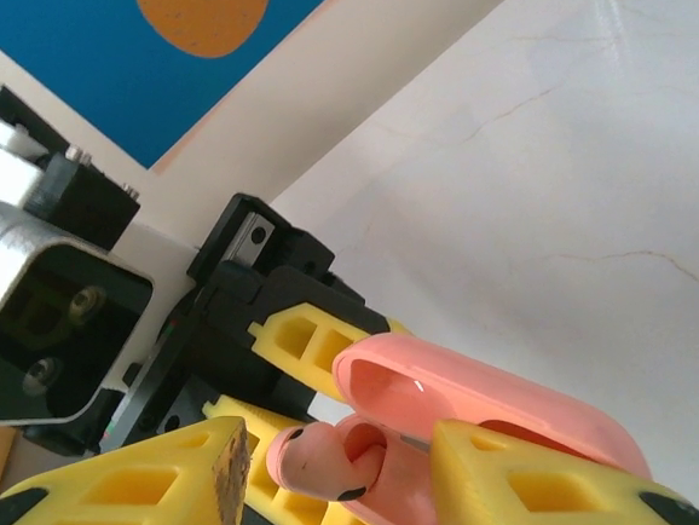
Need the farther of the surface at 448,365 and the surface at 461,311 from the camera.
the surface at 461,311

Find the depth of the surface at 437,166.
approx. 47.6cm

In terms of depth, which comes first from the camera: the surface at 572,471 or the surface at 327,160?
the surface at 572,471

